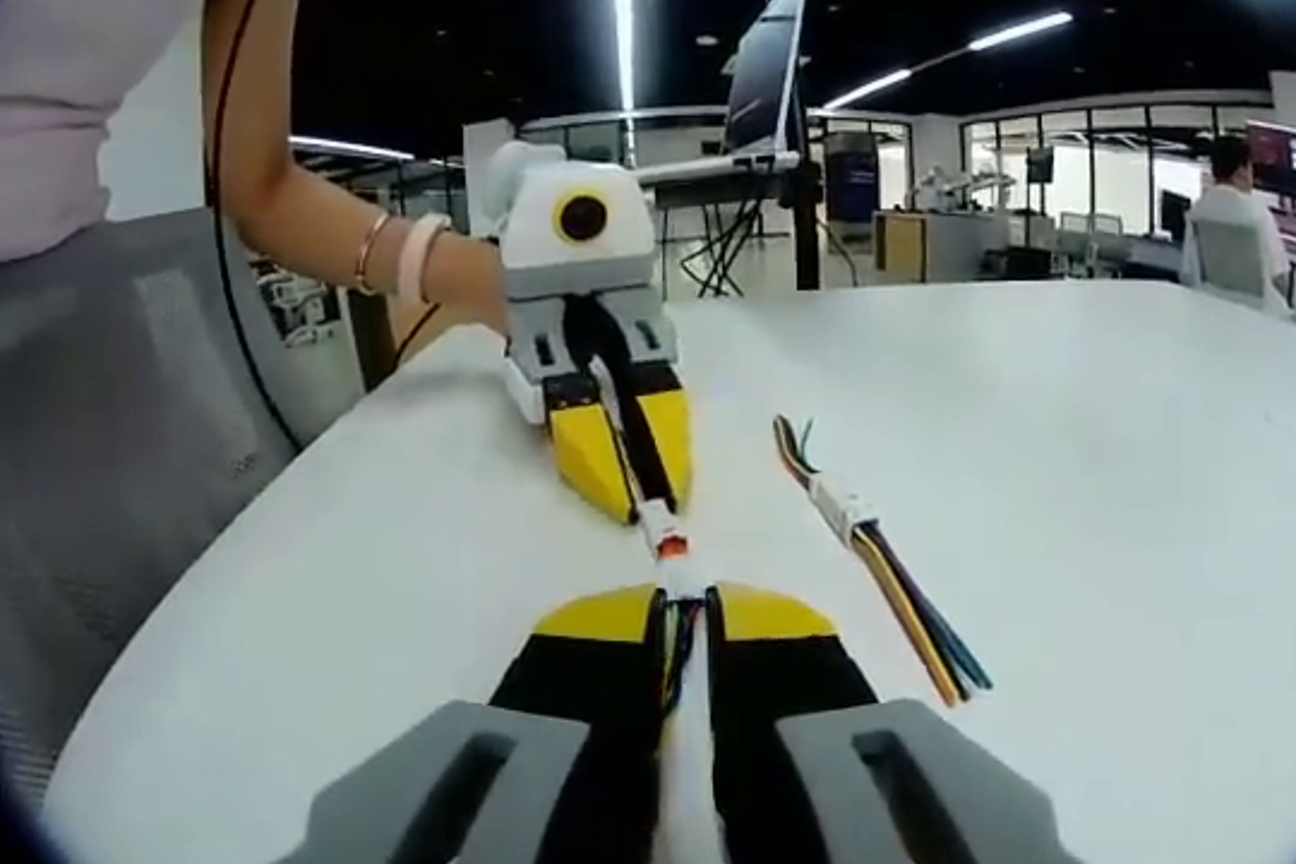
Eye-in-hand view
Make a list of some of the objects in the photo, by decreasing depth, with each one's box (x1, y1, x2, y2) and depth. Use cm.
- gray mesh chair: [1056, 211, 1092, 274], 381.8 cm
- computer monitor: [1025, 146, 1054, 185], 350.0 cm
- multicolored wire bundle: [662, 598, 703, 720], 12.2 cm
- multicolored wire bundle: [773, 415, 994, 708], 9.1 cm

